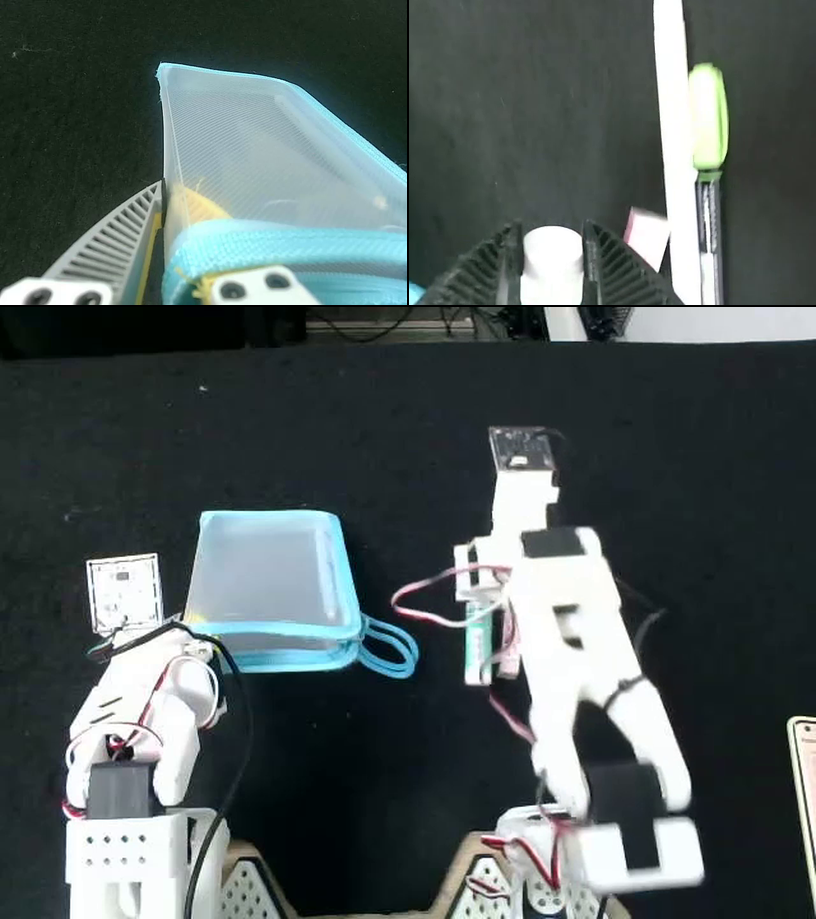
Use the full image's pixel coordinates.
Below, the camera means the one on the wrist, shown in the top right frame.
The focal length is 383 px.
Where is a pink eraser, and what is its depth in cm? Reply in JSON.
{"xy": [647, 237], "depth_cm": 16.8}
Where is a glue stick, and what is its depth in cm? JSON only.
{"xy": [552, 282], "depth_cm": 12.5}
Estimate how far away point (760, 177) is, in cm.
17.0
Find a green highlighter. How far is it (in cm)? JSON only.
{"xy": [708, 180], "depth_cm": 16.2}
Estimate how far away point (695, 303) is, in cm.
17.2
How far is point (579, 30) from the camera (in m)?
0.167
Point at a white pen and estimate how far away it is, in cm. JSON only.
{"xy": [673, 138], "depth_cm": 16.4}
